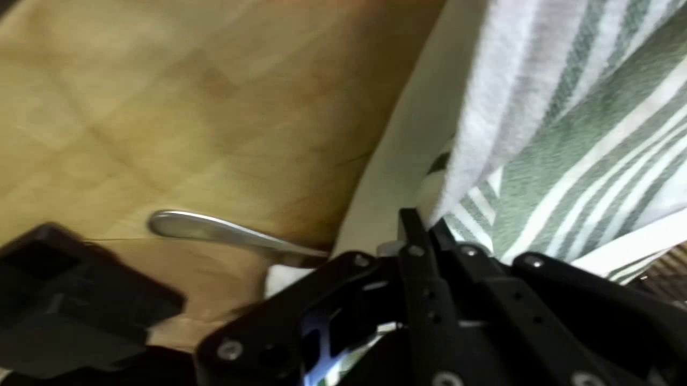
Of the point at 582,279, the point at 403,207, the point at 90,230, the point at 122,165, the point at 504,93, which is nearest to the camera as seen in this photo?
the point at 582,279

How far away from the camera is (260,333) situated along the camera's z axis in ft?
0.296

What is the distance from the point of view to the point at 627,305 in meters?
0.100

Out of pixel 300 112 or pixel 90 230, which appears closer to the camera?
pixel 300 112

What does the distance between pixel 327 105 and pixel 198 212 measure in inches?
3.97

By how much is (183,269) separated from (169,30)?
0.160 metres

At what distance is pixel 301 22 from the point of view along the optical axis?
0.156m

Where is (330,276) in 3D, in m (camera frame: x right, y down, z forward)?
(-0.004, 0.023, 0.111)

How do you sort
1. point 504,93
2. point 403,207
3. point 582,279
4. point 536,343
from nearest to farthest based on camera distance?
1. point 536,343
2. point 582,279
3. point 504,93
4. point 403,207

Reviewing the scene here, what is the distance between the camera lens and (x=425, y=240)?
5.33 inches

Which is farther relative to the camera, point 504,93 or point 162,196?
point 162,196

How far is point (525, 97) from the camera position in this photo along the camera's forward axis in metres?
0.141

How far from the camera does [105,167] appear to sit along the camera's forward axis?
7.79 inches

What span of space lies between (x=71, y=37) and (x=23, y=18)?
0.60 inches

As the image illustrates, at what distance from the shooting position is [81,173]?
0.199 meters

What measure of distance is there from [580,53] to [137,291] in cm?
26.2

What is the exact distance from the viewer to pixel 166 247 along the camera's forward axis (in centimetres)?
24.2

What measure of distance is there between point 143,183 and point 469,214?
0.166 metres

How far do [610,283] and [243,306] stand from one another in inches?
9.75

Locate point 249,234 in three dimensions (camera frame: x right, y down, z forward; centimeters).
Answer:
(-5.9, 2.4, 24.1)

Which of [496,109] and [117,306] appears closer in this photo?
[496,109]

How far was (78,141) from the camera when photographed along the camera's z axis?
0.609ft

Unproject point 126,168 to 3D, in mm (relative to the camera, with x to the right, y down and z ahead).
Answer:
(-111, -13, 199)
